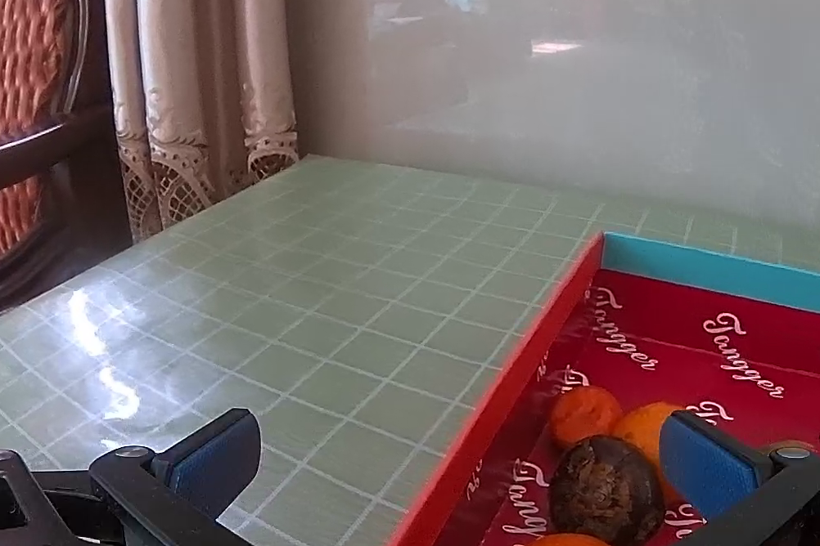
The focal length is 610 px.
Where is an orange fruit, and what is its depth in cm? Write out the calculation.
Position in the image: (583, 413)
Opposite edges: (550, 426), (616, 400)
Size in the image = √((616 - 550)² + (426 - 400)²) = 71 px
Physical size ≈ 2.9 cm
Distance from the camera = focal length · physical size / size in the image = 610 · 2.9 / 71 = 24.9 cm
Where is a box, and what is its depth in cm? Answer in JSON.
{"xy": [769, 351], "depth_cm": 29.2}
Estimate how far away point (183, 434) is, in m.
0.249
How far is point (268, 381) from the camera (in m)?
0.289
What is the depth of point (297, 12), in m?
0.634
